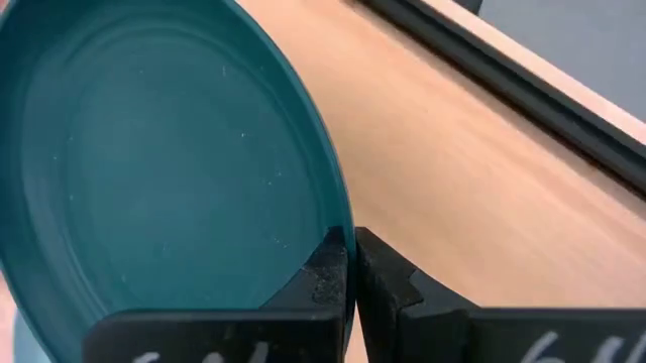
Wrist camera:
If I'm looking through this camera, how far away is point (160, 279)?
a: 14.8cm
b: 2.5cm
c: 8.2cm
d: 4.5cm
a
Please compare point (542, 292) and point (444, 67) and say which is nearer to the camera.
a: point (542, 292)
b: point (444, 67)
a
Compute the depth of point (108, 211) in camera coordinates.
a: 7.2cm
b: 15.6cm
b
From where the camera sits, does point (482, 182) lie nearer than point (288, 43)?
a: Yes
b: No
a
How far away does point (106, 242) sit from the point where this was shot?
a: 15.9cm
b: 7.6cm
a
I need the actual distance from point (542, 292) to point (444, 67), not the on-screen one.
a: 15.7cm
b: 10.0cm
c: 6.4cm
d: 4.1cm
a
